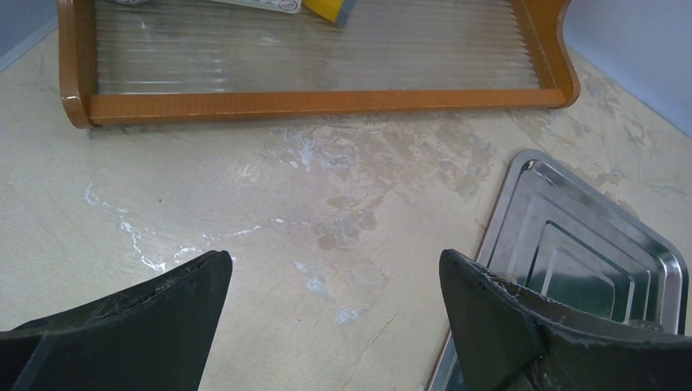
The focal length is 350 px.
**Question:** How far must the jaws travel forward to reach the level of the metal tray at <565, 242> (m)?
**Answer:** About 0.136 m, forward only.

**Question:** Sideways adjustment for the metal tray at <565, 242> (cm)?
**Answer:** Looks like 24.1 cm right.

